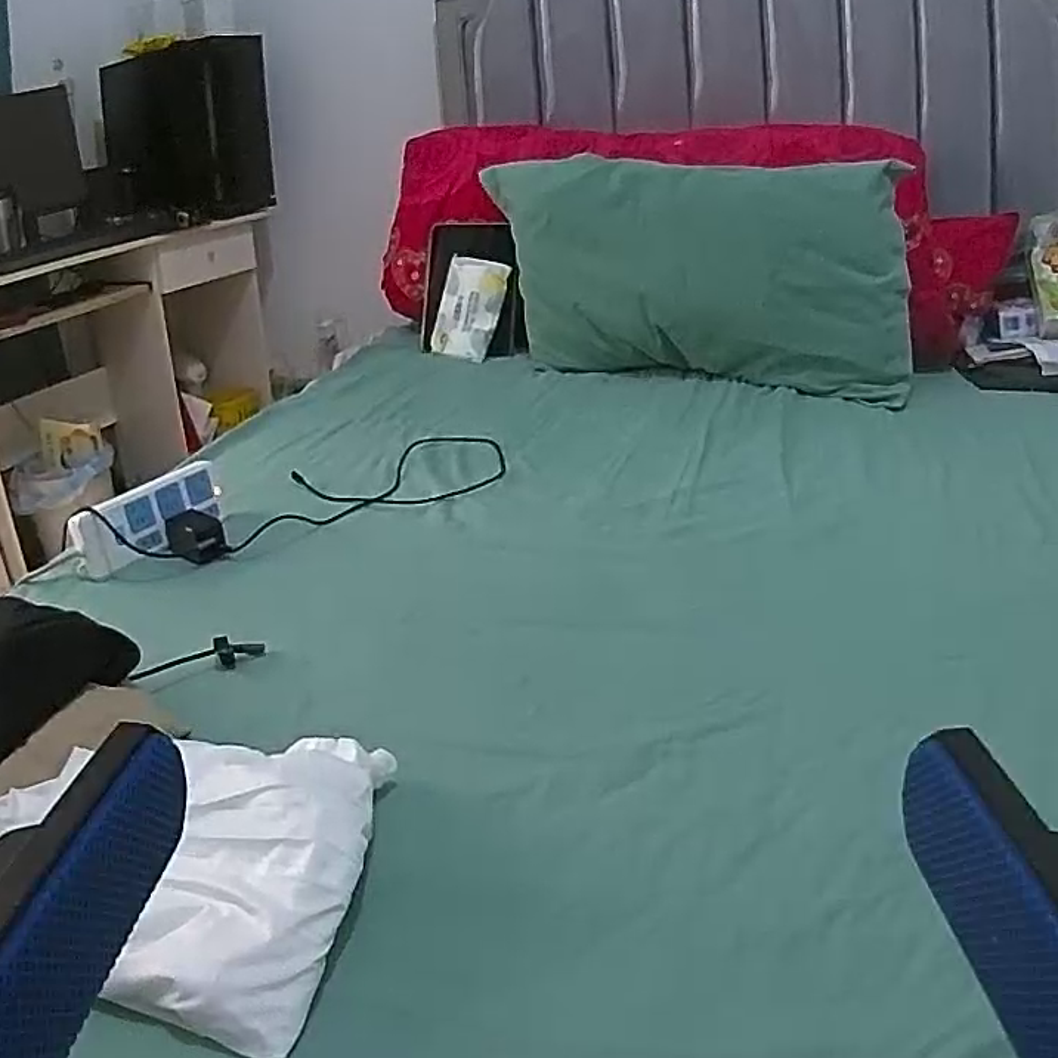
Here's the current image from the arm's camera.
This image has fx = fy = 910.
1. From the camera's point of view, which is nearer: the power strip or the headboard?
the power strip
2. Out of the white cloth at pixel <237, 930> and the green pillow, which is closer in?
the white cloth
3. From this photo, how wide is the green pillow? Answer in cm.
approximately 32.0 cm
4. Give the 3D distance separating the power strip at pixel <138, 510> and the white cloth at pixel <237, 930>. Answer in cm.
approximately 59.7 cm
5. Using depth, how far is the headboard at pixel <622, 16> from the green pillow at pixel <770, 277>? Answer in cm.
approximately 89.0 cm
